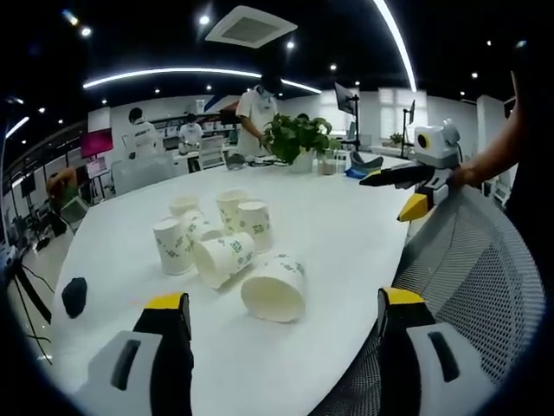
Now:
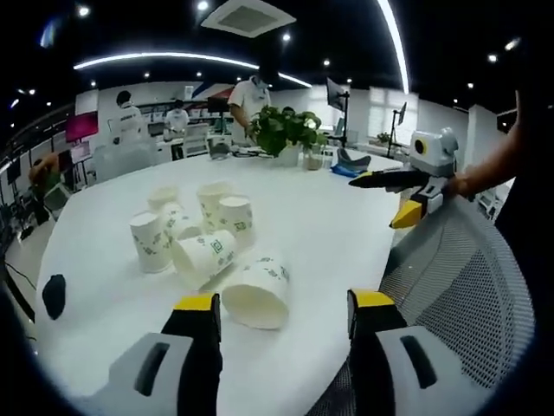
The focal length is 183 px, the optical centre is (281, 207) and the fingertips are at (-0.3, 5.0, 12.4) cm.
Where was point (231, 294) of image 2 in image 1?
[249, 289]
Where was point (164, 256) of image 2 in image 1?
[186, 260]
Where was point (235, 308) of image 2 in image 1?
[254, 302]
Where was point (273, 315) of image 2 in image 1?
[291, 308]
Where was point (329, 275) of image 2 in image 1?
[344, 271]
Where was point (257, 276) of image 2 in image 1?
[274, 270]
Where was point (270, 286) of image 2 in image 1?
[287, 279]
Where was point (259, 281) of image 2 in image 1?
[276, 274]
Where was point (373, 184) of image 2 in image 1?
[382, 182]
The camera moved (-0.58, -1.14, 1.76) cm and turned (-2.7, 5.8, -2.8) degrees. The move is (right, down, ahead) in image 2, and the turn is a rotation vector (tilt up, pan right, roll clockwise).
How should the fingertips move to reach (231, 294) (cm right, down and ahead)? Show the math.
In image 1: (249, 289)
Lens distortion: too large to triangulate
Depth by eye: about 16.6 cm
Right of the camera: about -5.0 cm
Down from the camera: about 8.8 cm
From the fingertips = (right, down, depth) - fingertips = (-5.0, 8.8, 16.6) - (-0.3, 5.0, 12.4) = (-4.7, 3.8, 4.2) cm
Would the fingertips close on that exact spot? no
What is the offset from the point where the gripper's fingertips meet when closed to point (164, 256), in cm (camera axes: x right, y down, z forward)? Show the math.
In image 1: (186, 260)
Lens distortion: too large to triangulate
Depth by eye: about 23.8 cm
Right of the camera: about -18.4 cm
Down from the camera: about 7.8 cm
From the fingertips = (right, down, depth) - fingertips = (-18.4, 7.8, 23.8) - (-0.3, 5.0, 12.4) = (-18.1, 2.8, 11.4) cm
Would the fingertips close on that exact spot? no
